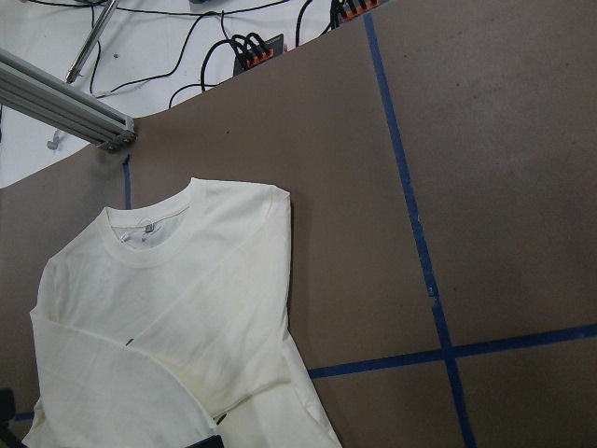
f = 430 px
### I want the one farther from the camera, point (91,156) or point (107,78).
[1] point (107,78)
[2] point (91,156)
1

### So is point (155,287) further from the camera than 24 cm, would you say?
[1] Yes
[2] No
1

### please estimate depth for point (512,261)
[1] 19.8 cm
[2] 40.0 cm
2

### I'd like the distance from the camera to point (367,276).
[1] 45.7 cm
[2] 212.8 cm
[3] 98.6 cm
[4] 459.1 cm
1

